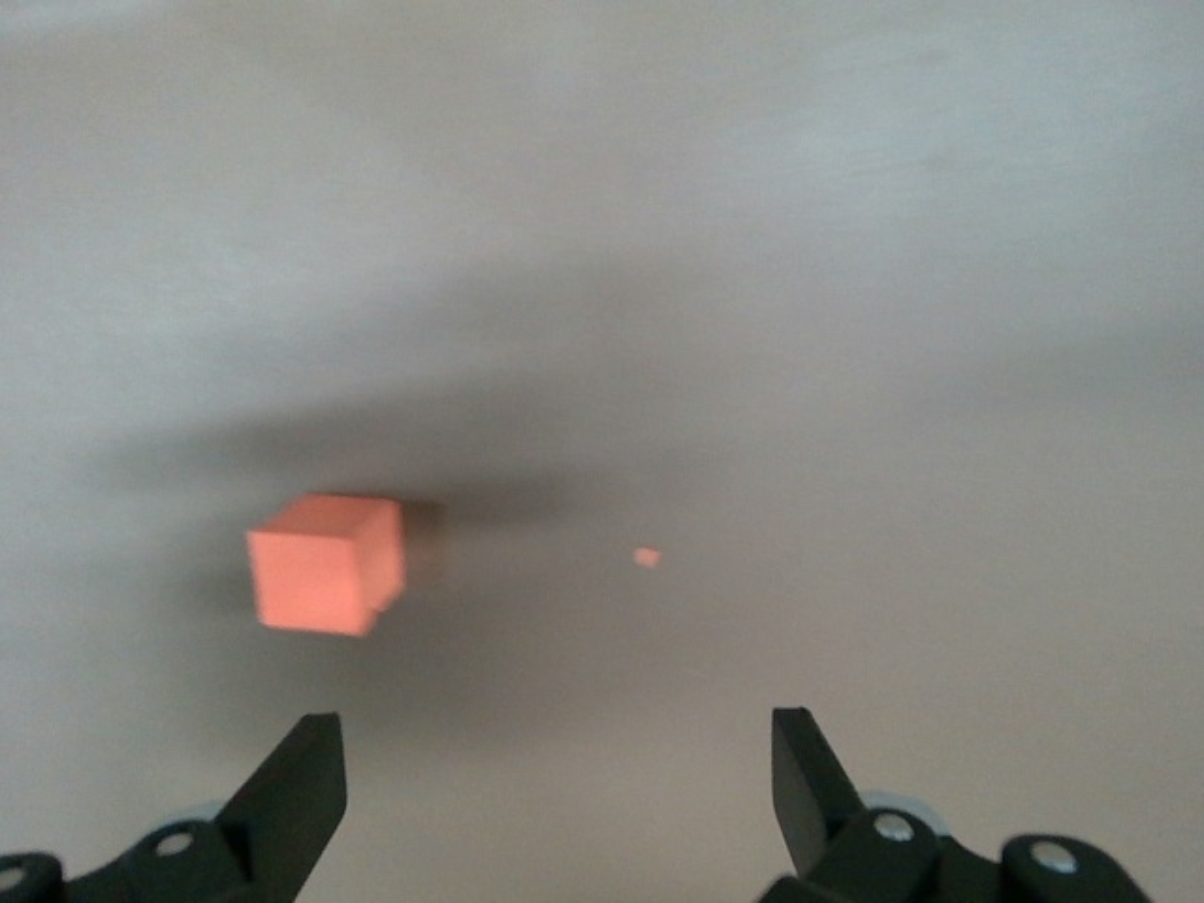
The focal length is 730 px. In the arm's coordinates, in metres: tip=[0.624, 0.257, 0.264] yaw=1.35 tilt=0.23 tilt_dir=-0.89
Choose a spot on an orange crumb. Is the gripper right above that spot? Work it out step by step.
Orange crumb: at (644, 557)
Where the gripper would land: (651, 423)
Gap right in the image ≈ -0.003 m
Gap up in the image ≈ -0.085 m
Image right, in the arm's axes = (cos(yaw), sin(yaw)) = (cos(1.35), sin(1.35)) = (0.219, 0.976)
Image up, in the arm's axes = (-sin(yaw), cos(yaw)) = (-0.976, 0.219)
Move = gap right × image right + gap up × image up = -0.003 × (0.219, 0.976) + (-0.085) × (-0.976, 0.219) = (0.082, -0.022) m
Goal = tip + move = (0.624, 0.257) + (0.082, -0.022) = (0.706, 0.235) m
Distance to move = √(0.082² + (-0.022)²) = 0.085 m
Lined up (within 0.02 m)? 0.085 ≥ 0.02, so no
